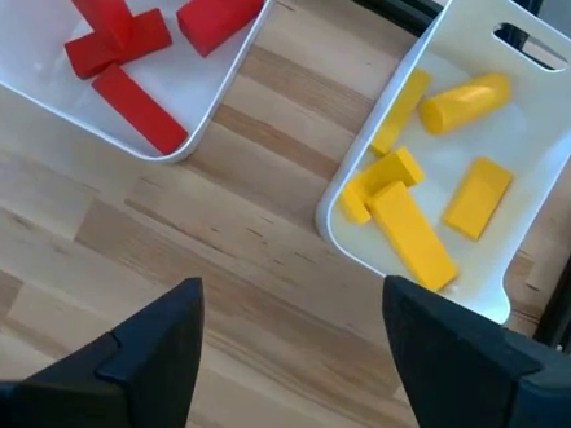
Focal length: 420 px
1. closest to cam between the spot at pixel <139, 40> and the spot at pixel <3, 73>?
spot at pixel <3, 73>
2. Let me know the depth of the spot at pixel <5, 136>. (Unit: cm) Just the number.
31.1
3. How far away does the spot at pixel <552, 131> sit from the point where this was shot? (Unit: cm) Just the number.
34.9
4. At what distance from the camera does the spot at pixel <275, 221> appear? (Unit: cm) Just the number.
34.1
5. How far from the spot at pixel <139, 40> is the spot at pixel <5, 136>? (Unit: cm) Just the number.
12.8
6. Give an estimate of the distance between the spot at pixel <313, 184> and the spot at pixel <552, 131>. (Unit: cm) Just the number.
19.4
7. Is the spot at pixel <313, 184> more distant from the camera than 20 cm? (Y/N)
Y
